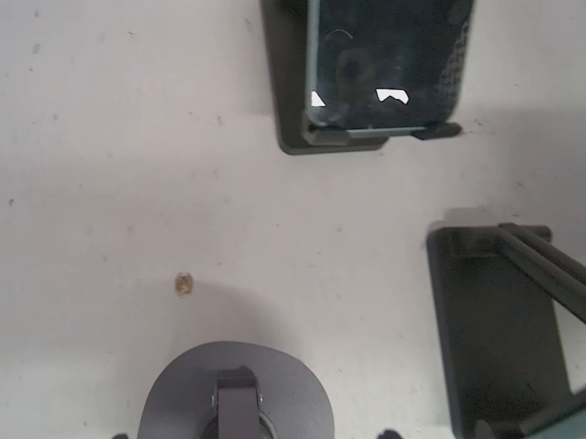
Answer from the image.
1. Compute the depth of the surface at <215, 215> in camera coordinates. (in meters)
Close to 0.225 meters.
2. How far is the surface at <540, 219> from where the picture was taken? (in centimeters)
27.6 centimeters.
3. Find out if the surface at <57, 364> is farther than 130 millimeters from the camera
Yes
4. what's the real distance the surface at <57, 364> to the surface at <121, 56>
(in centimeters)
They're about 17.3 centimeters apart.
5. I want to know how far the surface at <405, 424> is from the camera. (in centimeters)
22.2 centimeters or so.
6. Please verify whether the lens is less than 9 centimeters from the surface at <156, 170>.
No
